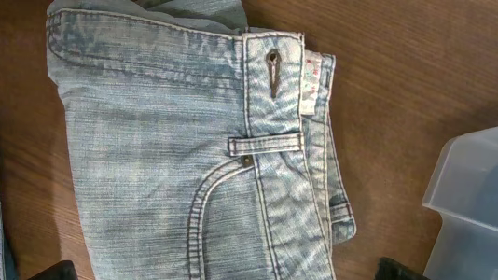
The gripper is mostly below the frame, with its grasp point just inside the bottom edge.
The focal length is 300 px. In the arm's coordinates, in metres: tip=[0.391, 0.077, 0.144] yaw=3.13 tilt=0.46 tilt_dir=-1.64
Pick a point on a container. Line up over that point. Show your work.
Container: at (475, 194)
Spot straight below the gripper: (222, 217)
Error right in the image: about 0.173 m
Error up in the image: about 0.018 m
Image right, in the arm's axes = (cos(yaw), sin(yaw)) = (cos(3.13), sin(3.13)) = (-1.000, 0.012)
Image up, in the arm's axes = (-sin(yaw), cos(yaw)) = (-0.012, -1.000)
Move = error right * image right + error up * image up = 0.173 * (-1.000, 0.012) + 0.018 * (-0.012, -1.000) = (-0.173, -0.016) m
Target = tip + move = (0.391, 0.077) + (-0.173, -0.016) = (0.218, 0.061) m
Length of the move = sqrt((-0.173)^2 + (-0.016)^2) = 0.174 m
Lined up to begin with (within 0.02 m)? 0.174 >= 0.02, so no
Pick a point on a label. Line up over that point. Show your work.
Label: at (313, 59)
Spot straight below the gripper: (222, 217)
Error right in the image: about 0.066 m
Error up in the image: about 0.115 m
Image right, in the arm's axes = (cos(yaw), sin(yaw)) = (cos(3.13), sin(3.13)) = (-1.000, 0.012)
Image up, in the arm's axes = (-sin(yaw), cos(yaw)) = (-0.012, -1.000)
Move = error right * image right + error up * image up = 0.066 * (-1.000, 0.012) + 0.115 * (-0.012, -1.000) = (-0.067, -0.114) m
Target = tip + move = (0.391, 0.077) + (-0.067, -0.114) = (0.324, -0.037) m
Length of the move = sqrt((-0.067)^2 + (-0.114)^2) = 0.132 m
Lined up to begin with (within 0.02 m)? 0.132 >= 0.02, so no
